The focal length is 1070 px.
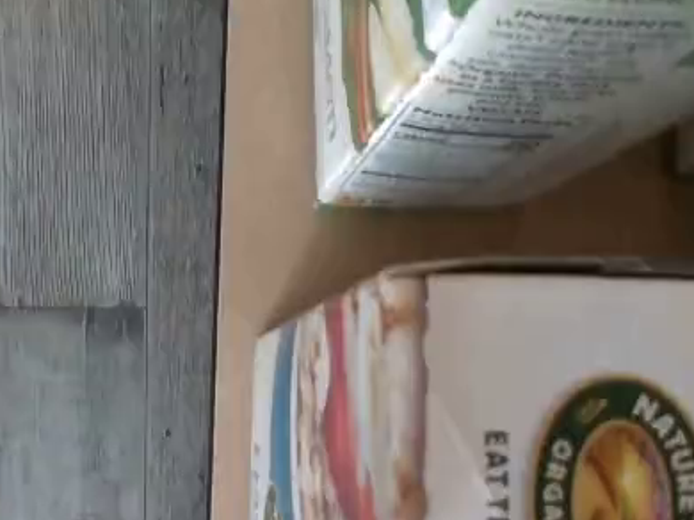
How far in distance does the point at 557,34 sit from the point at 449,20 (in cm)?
1.7

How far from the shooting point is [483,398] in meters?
0.12

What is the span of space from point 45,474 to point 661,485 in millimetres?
307

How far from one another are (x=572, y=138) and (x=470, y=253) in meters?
0.10

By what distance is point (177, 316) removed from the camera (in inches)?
15.78

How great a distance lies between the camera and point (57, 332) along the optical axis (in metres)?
0.40

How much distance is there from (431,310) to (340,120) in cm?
15.0

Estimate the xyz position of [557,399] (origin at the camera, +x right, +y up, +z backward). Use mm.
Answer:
(24, -16, -124)

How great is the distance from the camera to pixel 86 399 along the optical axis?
1.290 ft

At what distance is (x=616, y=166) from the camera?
33.9 centimetres

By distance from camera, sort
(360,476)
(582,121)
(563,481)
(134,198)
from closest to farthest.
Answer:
(563,481) → (360,476) → (582,121) → (134,198)

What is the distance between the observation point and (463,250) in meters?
0.33

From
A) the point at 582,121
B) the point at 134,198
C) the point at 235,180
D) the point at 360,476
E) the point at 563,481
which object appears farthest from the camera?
the point at 134,198

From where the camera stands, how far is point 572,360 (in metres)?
0.12

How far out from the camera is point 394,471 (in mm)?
125

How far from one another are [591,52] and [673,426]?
7.2cm

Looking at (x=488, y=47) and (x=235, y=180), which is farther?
(x=235, y=180)

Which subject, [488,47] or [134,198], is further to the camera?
[134,198]

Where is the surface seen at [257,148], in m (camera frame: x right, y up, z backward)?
(-0.028, 0.034, -0.332)

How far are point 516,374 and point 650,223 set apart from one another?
0.746ft

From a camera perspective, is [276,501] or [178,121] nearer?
[276,501]

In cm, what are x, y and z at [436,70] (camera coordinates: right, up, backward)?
(1.5, 3.2, -18.4)

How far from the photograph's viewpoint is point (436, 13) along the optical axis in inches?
6.59
